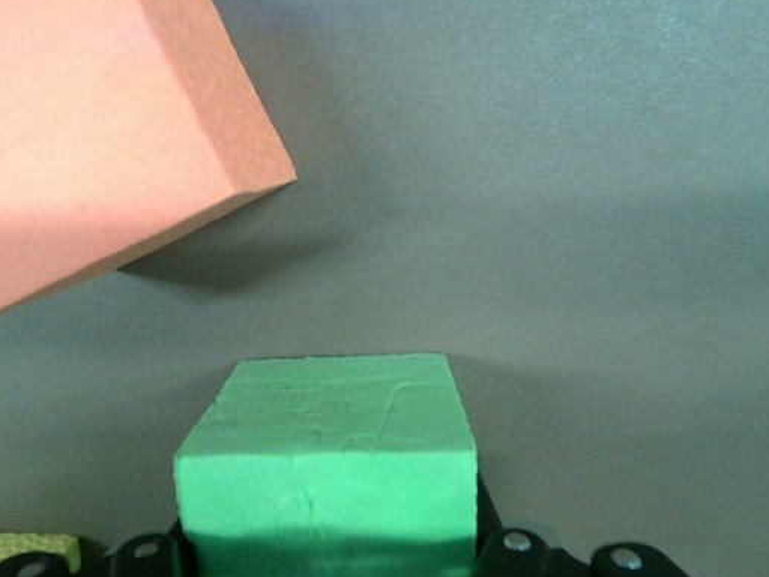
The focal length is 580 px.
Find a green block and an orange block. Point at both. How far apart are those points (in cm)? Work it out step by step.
Green block: at (326, 471), depth ≈ 10.5 cm
Orange block: at (86, 122), depth ≈ 10.0 cm
Gap across the image ≈ 7.5 cm
Depth gap = 10.5 - 10.0 = 0.5 cm
Total distance = √(gap across the image² + depth gap²) = √(7.5² + 0.5²) = 7.5 cm
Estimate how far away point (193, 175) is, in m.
0.10
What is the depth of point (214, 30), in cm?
14.0
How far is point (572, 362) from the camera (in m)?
0.17
